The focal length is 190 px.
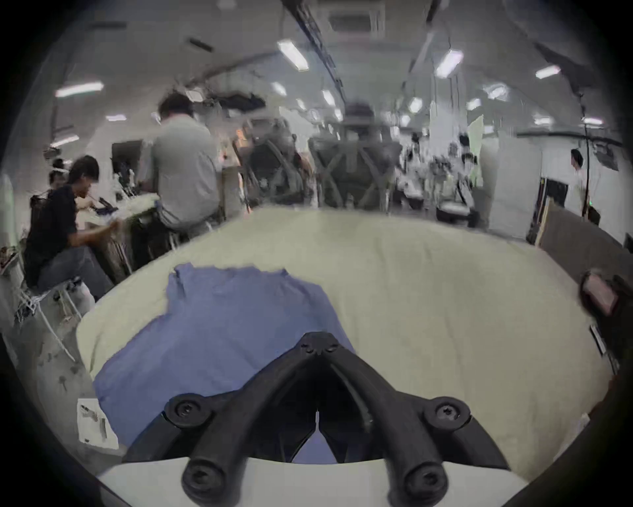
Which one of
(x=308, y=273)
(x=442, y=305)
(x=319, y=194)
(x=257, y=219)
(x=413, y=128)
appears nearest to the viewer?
(x=442, y=305)

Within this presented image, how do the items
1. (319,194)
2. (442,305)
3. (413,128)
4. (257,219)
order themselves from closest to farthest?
(442,305) → (257,219) → (319,194) → (413,128)

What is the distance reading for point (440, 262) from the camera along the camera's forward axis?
0.517m

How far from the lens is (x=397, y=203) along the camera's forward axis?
130.97 inches

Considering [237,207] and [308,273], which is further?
[237,207]

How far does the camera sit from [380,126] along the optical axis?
74.5 centimetres

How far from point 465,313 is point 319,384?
409 millimetres

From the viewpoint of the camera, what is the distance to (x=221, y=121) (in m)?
5.099

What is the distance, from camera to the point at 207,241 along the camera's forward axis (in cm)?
63.7

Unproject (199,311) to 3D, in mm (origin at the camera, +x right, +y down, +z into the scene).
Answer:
(-231, 112, 311)

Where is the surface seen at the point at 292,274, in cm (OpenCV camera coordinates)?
(-6.1, 5.0, 45.9)

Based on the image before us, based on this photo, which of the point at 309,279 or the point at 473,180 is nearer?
the point at 309,279

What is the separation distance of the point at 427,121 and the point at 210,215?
7.321 m

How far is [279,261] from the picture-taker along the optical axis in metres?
0.514

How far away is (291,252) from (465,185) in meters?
3.050

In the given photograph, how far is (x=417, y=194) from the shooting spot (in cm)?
316.3

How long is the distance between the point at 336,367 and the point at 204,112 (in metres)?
8.048

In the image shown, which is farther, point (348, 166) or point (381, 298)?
point (348, 166)

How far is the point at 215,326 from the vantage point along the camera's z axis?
28.6 cm

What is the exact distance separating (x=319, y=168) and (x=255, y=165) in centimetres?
56.7

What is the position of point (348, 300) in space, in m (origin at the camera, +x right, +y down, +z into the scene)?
(0.064, 0.095, 0.376)

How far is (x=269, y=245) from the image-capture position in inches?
23.81

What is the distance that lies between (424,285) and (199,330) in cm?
49.9
